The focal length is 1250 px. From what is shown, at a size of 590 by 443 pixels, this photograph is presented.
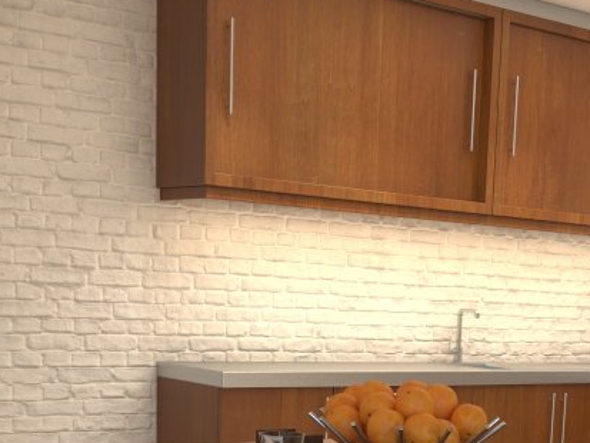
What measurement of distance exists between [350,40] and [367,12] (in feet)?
0.66

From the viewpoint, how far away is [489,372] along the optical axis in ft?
20.9

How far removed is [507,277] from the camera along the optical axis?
7.27m

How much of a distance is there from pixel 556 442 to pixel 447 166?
1.58 metres

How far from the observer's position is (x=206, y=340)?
619cm

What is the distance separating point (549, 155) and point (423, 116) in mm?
844

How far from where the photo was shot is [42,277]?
5.76 m

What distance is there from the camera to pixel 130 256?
5998 mm

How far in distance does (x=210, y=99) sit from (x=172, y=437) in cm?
152

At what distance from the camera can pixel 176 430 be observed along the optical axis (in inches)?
231

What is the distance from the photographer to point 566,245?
7.53 m

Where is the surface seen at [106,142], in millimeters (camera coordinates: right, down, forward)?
(-825, -325, 5957)

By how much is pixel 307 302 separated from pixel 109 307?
1.08 metres

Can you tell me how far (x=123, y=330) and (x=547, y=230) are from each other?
2378 mm

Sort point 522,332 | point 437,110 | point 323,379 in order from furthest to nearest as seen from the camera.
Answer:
1. point 522,332
2. point 437,110
3. point 323,379

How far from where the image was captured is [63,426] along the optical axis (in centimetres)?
578

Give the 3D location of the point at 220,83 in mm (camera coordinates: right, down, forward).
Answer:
(-307, -570, 5792)

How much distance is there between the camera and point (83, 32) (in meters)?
5.92

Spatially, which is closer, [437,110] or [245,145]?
[245,145]

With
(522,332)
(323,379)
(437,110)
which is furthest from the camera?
(522,332)

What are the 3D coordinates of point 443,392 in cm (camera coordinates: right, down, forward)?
(27, 30, 227)

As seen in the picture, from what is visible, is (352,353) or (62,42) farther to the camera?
(352,353)

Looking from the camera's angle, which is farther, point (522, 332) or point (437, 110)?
point (522, 332)
